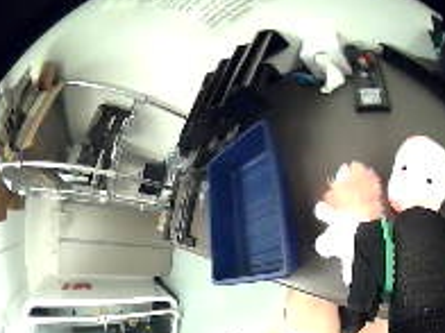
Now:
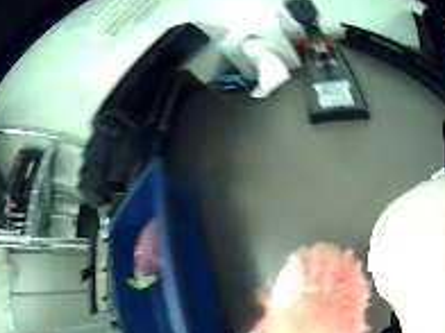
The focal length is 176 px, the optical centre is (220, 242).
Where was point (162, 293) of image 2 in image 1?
[240, 214]
